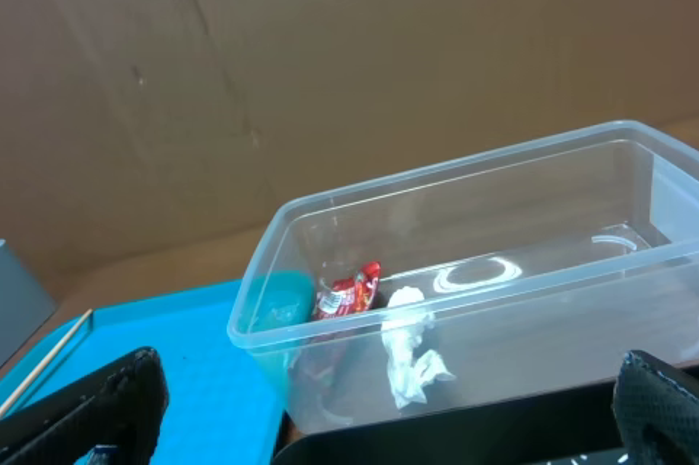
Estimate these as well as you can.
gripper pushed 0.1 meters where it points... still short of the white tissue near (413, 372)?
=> yes
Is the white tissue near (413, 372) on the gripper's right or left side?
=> right
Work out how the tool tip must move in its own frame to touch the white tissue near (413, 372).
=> right 0.015 meters, then down 0.144 meters, then forward 0.147 meters
